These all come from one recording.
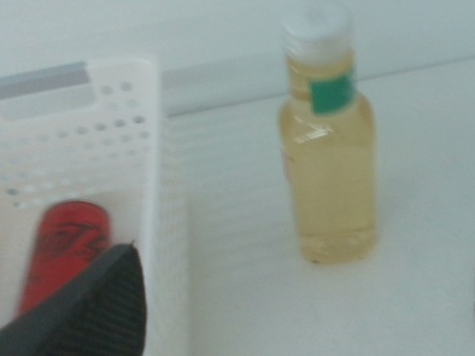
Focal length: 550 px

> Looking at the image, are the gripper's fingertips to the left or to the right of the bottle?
Left.
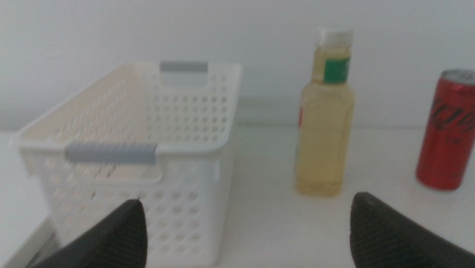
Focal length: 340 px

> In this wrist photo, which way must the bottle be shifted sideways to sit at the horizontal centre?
Left.
